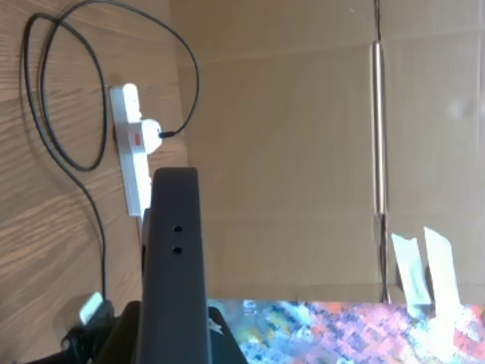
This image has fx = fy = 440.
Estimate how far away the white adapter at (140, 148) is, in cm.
66.6
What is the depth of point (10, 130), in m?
0.42
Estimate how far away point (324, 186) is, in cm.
99.1
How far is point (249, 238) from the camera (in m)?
1.06
